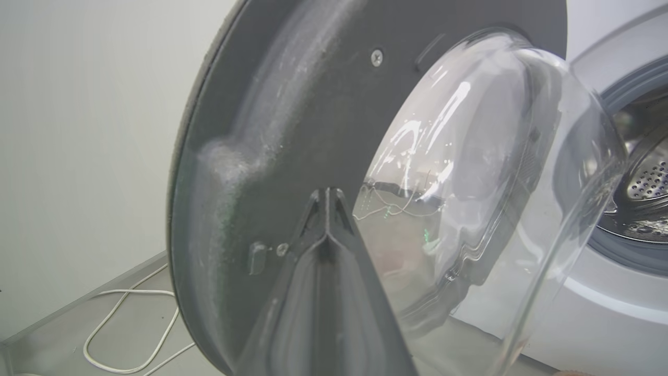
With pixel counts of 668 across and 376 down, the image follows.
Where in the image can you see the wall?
(78, 131)

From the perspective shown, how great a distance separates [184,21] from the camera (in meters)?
0.613

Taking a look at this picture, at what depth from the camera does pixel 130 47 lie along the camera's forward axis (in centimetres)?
57.5

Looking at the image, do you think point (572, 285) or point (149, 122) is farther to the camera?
point (149, 122)

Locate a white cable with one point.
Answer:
(103, 322)

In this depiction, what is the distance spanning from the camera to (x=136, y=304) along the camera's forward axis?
706 millimetres

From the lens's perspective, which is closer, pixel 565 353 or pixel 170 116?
pixel 565 353

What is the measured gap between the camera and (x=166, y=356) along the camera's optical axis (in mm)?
573

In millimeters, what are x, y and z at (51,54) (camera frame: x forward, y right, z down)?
(483, -576, -259)

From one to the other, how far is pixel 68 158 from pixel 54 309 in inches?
17.14

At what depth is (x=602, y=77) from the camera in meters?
0.343

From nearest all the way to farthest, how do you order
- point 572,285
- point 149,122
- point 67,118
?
point 572,285
point 67,118
point 149,122

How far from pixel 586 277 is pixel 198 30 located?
1.002m

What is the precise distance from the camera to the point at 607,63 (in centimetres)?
33.5

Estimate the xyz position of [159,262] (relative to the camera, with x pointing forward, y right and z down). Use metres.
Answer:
(0.833, -0.575, 0.273)

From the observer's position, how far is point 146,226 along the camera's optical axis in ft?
2.480

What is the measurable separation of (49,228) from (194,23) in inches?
24.24

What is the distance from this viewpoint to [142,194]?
0.716m

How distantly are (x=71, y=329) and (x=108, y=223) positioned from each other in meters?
0.287
